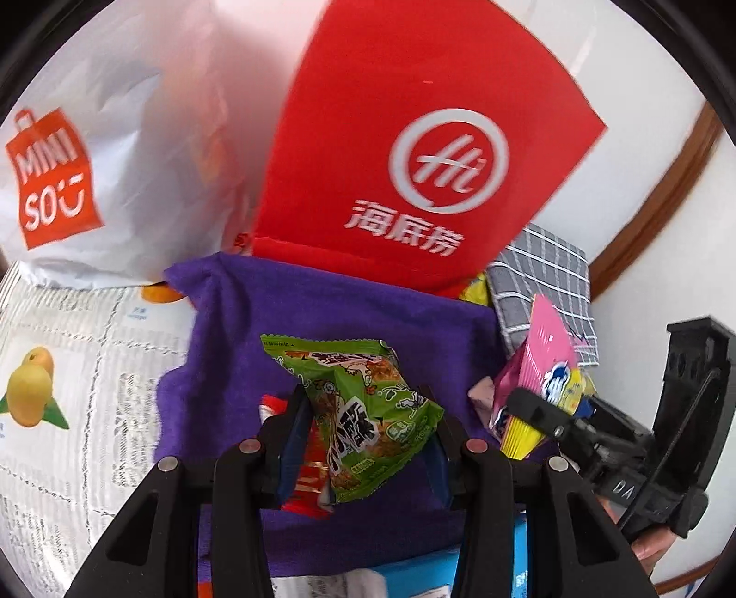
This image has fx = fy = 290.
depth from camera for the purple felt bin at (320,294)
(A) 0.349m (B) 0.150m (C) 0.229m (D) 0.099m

C

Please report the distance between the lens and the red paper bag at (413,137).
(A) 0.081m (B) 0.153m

B

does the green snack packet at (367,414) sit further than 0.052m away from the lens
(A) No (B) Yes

B

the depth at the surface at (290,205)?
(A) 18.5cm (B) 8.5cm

A

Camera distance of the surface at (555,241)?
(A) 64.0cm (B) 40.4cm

B

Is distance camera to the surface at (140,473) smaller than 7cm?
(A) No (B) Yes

A

